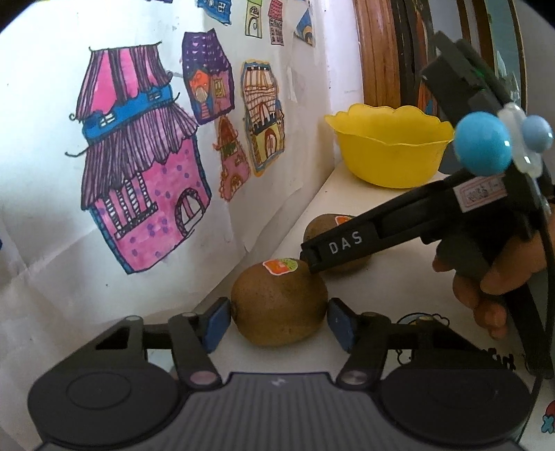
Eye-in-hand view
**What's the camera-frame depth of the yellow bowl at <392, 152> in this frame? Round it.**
31 cm

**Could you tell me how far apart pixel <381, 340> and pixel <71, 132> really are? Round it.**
14 cm

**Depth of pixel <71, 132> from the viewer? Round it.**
7 cm

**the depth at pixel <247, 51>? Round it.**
17 cm

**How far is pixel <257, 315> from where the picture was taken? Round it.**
14 cm

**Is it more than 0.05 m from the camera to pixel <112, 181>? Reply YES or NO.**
YES

